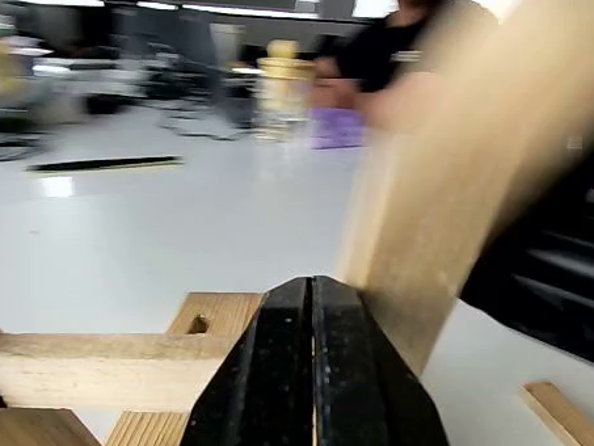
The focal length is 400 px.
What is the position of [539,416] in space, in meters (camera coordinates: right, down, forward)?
(0.171, 0.136, 0.267)

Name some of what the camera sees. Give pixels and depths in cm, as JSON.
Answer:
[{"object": "yellowish bottle", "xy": [285, 87], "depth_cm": 82.8}]

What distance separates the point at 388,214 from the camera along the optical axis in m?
0.084

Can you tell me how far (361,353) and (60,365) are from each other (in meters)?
0.084

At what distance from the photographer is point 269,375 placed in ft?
0.201

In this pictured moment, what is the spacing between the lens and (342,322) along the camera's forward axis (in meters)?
0.071

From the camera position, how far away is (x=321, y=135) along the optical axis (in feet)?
2.718

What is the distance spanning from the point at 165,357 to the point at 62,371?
0.092 ft

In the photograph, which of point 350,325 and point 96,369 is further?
point 96,369

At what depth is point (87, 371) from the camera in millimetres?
103

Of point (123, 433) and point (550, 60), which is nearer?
point (550, 60)

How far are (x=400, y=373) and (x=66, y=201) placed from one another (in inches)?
22.84

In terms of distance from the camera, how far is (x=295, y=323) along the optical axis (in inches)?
2.81

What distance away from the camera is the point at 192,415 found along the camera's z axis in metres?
0.059

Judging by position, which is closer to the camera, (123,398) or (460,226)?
(460,226)

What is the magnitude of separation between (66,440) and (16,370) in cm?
5.7

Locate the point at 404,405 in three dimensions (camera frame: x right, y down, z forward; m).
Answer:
(0.016, 0.028, 0.058)

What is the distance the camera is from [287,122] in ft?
2.819
